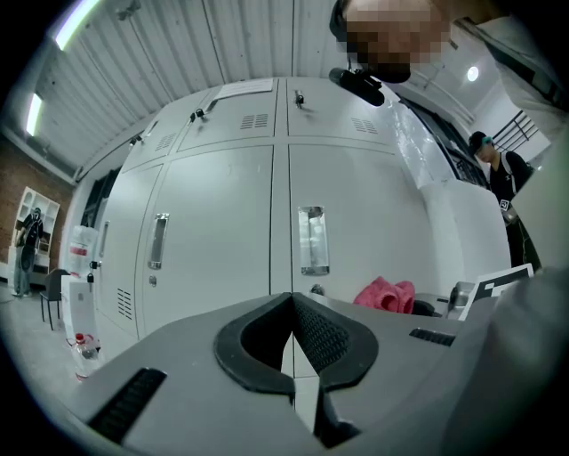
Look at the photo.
**In this image, is the handle @ (311,238) over 0.33 m away from the camera? Return JSON.**
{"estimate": false}

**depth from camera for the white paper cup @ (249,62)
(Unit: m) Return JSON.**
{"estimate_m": null}

**Can the camera see the locker doors right now? Return JSON.**
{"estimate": true}

**Tell me the distance from the viewpoint to the spot at pixel (369,124). (Unit: m) Return JSON.**
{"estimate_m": 0.288}

**Say the depth of the spot at pixel (408,256). (Unit: m) Return JSON.**
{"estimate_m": 0.188}

